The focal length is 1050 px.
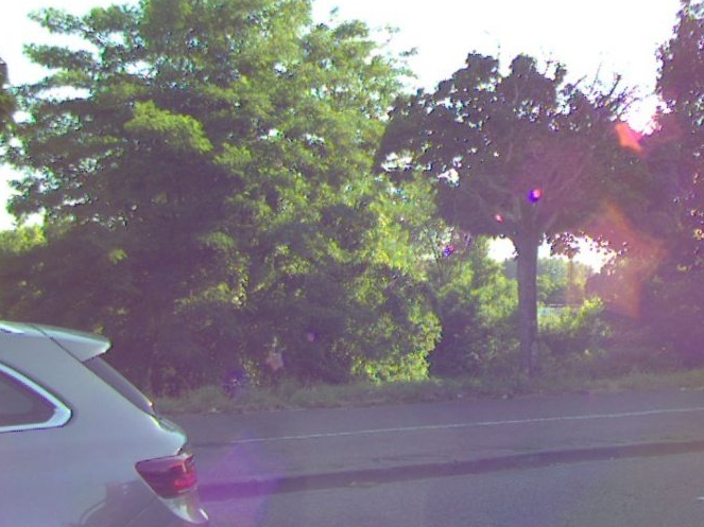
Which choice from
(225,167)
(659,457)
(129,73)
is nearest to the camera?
(659,457)

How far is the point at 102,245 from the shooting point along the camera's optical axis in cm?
2347

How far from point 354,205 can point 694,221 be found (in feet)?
49.3

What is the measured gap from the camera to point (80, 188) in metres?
25.1

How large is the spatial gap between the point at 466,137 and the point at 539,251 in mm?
2491

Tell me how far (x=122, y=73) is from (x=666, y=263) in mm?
16514

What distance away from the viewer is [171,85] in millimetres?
27345

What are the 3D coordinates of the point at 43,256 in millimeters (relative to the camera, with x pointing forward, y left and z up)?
(26074, 7653, 179)

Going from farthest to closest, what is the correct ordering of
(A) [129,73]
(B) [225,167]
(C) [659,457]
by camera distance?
(A) [129,73] > (B) [225,167] > (C) [659,457]

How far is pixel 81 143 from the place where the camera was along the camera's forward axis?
2484 cm

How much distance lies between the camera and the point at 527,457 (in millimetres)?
9639

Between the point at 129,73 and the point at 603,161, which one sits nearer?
the point at 603,161

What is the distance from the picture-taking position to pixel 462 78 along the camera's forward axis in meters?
16.1

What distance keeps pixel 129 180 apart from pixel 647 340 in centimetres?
1449

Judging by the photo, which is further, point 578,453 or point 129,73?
point 129,73

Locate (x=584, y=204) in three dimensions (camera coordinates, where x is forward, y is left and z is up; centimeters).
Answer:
(1479, -325, 80)

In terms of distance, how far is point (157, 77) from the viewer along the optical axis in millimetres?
27402

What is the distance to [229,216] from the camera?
26.2 metres

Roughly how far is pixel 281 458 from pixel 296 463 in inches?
7.8

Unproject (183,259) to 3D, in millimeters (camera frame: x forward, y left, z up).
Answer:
(26748, 4296, 107)

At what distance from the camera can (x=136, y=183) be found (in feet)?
89.7

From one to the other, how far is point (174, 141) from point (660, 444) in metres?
16.4

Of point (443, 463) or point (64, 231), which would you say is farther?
point (64, 231)
